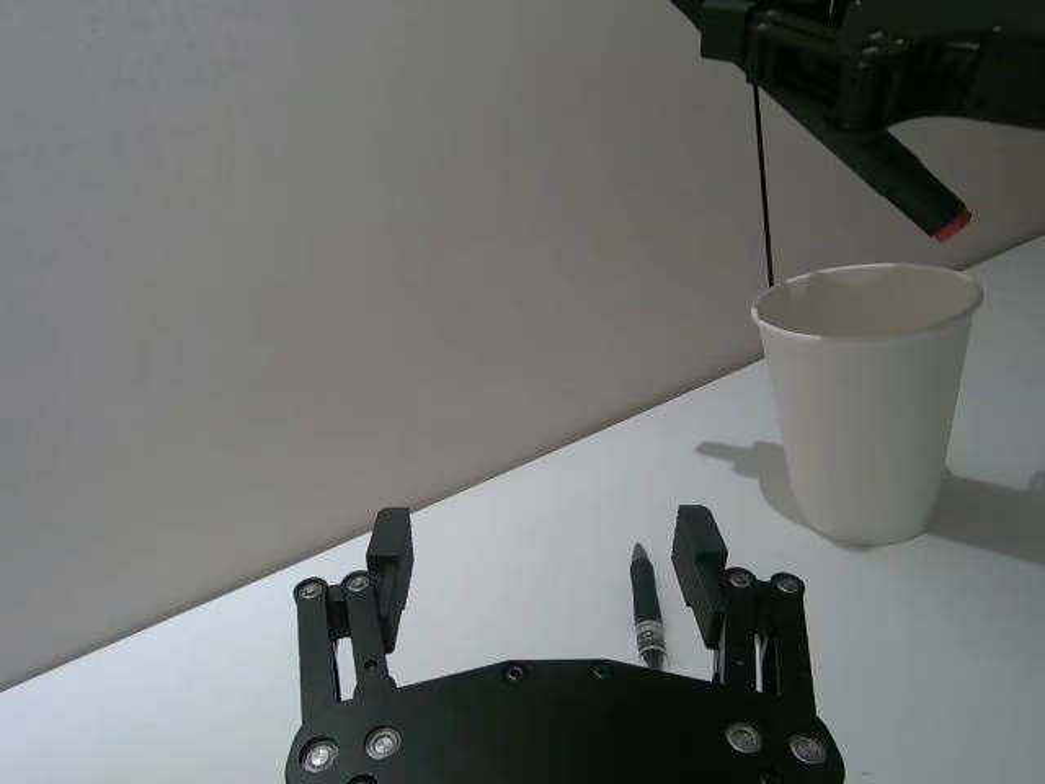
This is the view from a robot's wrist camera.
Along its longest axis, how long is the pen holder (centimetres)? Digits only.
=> 13.4
